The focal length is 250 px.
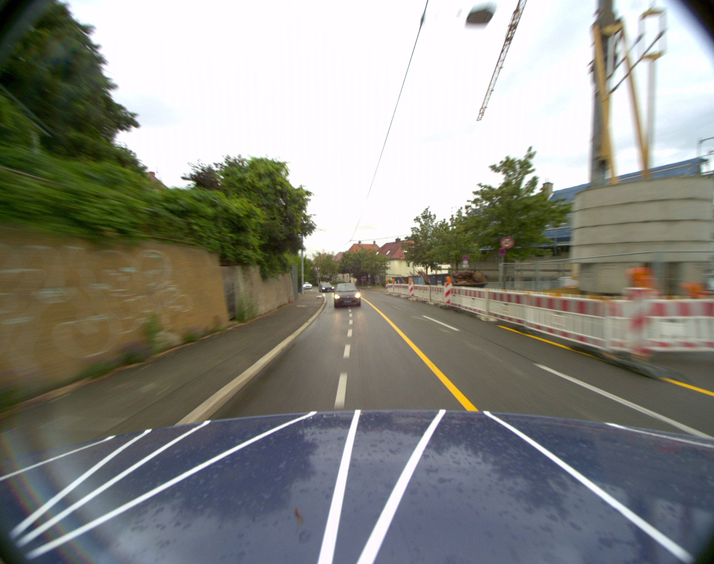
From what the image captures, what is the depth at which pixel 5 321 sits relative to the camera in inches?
120

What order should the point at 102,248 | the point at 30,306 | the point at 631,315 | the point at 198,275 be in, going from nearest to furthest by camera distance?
the point at 30,306
the point at 631,315
the point at 102,248
the point at 198,275

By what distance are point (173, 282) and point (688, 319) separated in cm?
1031

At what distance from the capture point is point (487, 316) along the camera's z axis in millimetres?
8666

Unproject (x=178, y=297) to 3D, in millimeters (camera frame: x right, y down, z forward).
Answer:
(-4311, 300, 6021)

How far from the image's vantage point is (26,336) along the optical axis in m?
3.23

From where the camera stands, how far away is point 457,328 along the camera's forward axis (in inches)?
319

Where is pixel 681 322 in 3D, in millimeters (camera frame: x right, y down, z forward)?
(5706, 663, 4428)

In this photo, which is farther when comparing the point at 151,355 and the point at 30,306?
the point at 151,355

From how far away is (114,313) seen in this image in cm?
442

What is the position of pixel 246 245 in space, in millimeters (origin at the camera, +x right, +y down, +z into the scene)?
(-3945, -1369, 8811)

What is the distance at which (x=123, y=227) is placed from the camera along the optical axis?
4693 millimetres

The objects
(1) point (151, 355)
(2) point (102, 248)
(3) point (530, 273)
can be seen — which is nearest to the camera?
(2) point (102, 248)

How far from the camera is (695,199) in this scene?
6996 mm

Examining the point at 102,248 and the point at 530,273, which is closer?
the point at 102,248

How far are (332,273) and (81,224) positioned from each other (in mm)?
62246

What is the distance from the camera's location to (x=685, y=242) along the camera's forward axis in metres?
7.09

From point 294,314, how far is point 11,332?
363 inches

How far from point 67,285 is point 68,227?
3.44 ft

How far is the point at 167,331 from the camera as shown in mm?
5541

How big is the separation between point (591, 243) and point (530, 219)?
202 inches

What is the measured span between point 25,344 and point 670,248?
1380 cm

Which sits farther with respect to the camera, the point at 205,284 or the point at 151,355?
the point at 205,284
